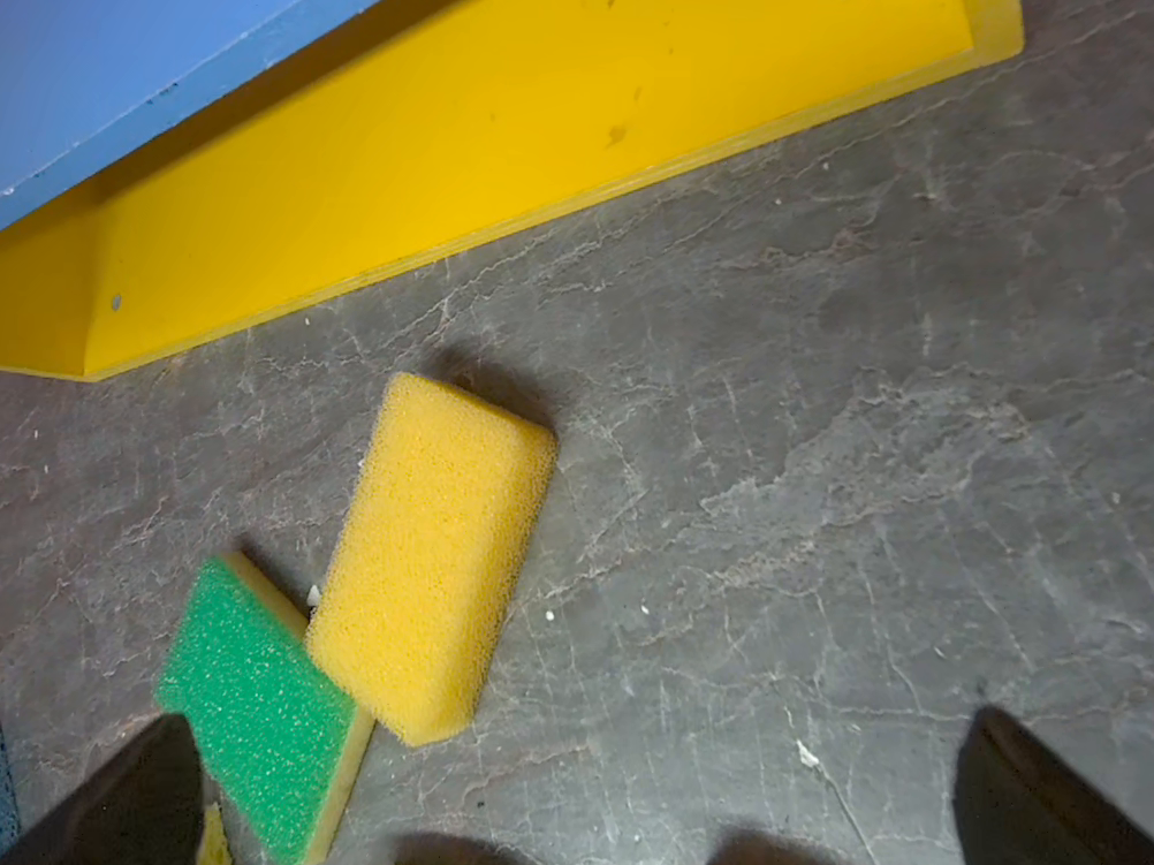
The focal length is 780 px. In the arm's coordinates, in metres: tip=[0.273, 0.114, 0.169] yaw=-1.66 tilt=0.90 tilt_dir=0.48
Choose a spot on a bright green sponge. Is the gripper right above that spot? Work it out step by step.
Bright green sponge: at (276, 722)
Spot straight below the gripper: (880, 648)
Gap right in the image ≈ -0.232 m
Gap up in the image ≈ -0.040 m
Image right, in the arm's axes = (cos(yaw), sin(yaw)) = (cos(-1.66), sin(-1.66)) = (-0.089, -0.996)
Image up, in the arm's axes = (-sin(yaw), cos(yaw)) = (0.996, -0.089)
Move = gap right × image right + gap up × image up = -0.232 × (-0.089, -0.996) + (-0.040) × (0.996, -0.089) = (-0.019, 0.235) m
New position = tip + move = (0.273, 0.114) + (-0.019, 0.235) = (0.254, 0.349) m
Length of the move = √((-0.019)² + 0.235²) = 0.236 m
Lined up (within 0.02 m)? 0.236 ≥ 0.02, so no
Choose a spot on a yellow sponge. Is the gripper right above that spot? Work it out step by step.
Yellow sponge: at (454, 477)
Spot straight below the gripper: (880, 648)
Gap right in the image ≈ -0.136 m
Gap up in the image ≈ 0.048 m
Image right, in the arm's axes = (cos(yaw), sin(yaw)) = (cos(-1.66), sin(-1.66)) = (-0.089, -0.996)
Image up, in the arm's axes = (-sin(yaw), cos(yaw)) = (0.996, -0.089)
Move = gap right × image right + gap up × image up = -0.136 × (-0.089, -0.996) + 0.048 × (0.996, -0.089) = (0.060, 0.131) m
New position = tip + move = (0.273, 0.114) + (0.060, 0.131) = (0.333, 0.245) m
Length of the move = √(0.060² + 0.131²) = 0.144 m
Lined up (within 0.02 m)? 0.144 ≥ 0.02, so no
